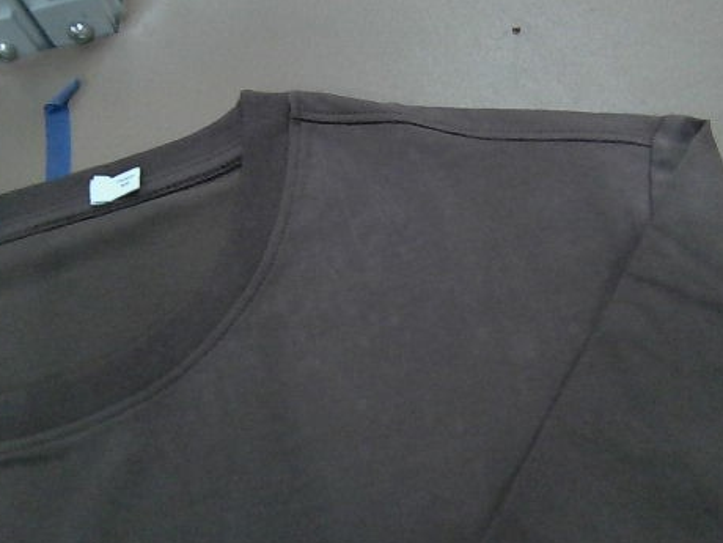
Input: How far back from the lens is point (x=643, y=334), in inches?
Output: From the look of it, point (x=643, y=334) is 8.6 in from the camera.
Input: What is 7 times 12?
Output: It is 84.
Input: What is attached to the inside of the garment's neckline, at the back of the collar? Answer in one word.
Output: Tag
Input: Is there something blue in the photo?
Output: Yes, there is a blue strip on the surface.
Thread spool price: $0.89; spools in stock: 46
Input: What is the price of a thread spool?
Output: $0.89
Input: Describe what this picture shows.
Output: A dark shirt with a round neckline is laid out on a light surface, with a strip of blue tape behind it and part of a grey metal device in the corner.
